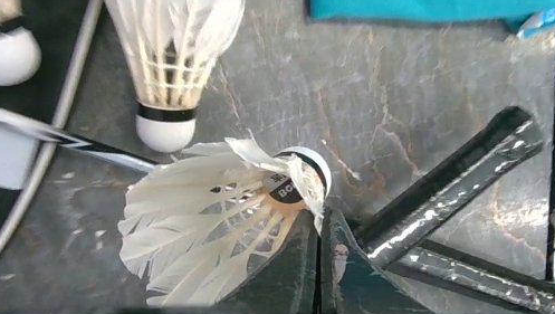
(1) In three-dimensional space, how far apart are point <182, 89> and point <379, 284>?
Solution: 15.3 centimetres.
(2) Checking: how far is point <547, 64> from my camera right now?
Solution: 31.0 centimetres.
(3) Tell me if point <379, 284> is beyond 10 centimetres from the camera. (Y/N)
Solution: N.
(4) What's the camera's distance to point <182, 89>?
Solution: 21.8 centimetres.
